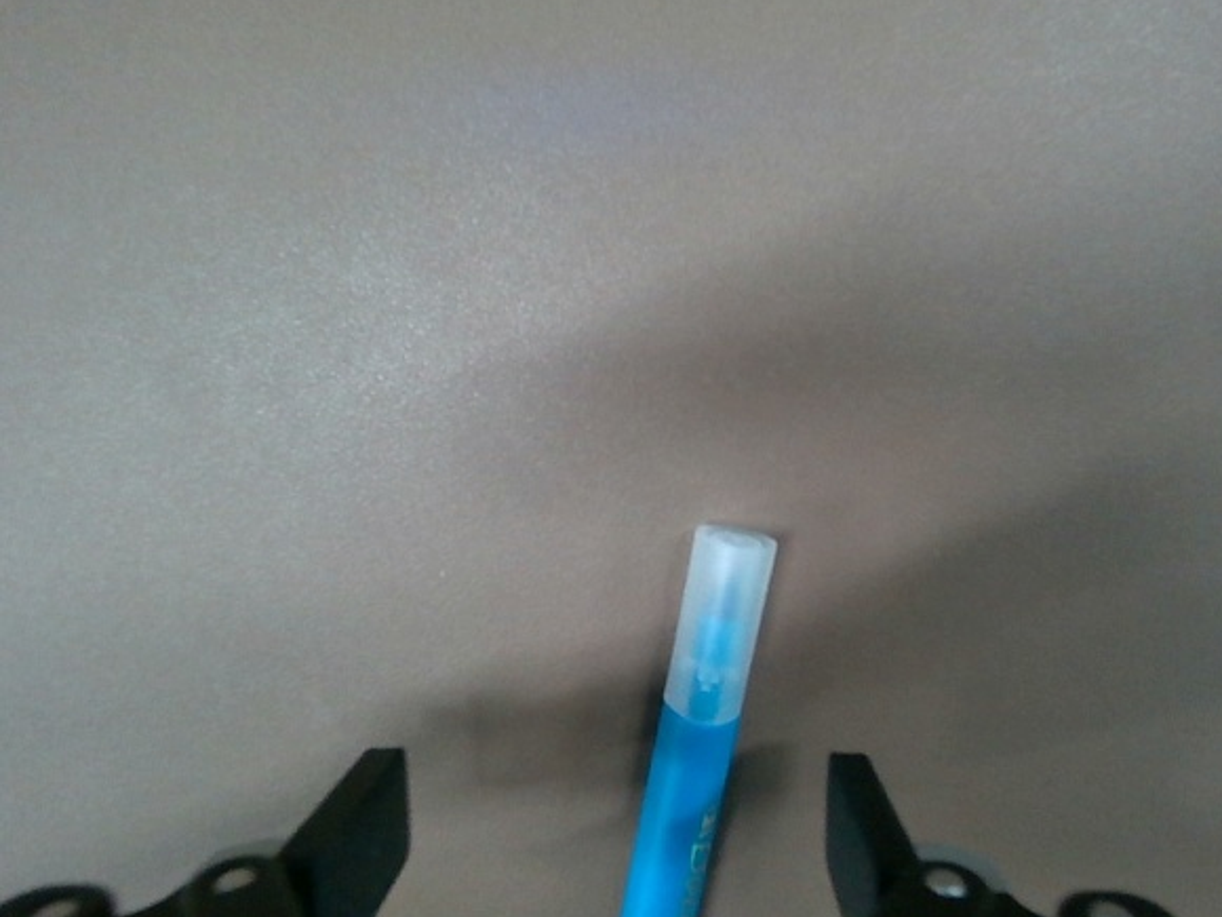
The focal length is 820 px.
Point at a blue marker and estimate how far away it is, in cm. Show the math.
Location: (702, 776)
Edges: (652, 752), (731, 769)
Span in the image = sqrt((731 - 652)^2 + (769 - 752)^2) = 81 px
Real span ≈ 1.6 cm
Depth = focal length * real span / span in the image = 820 * 1.6 / 81 = 16.2 cm
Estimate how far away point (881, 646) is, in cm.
16.3
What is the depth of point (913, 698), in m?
0.165
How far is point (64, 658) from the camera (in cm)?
16.8
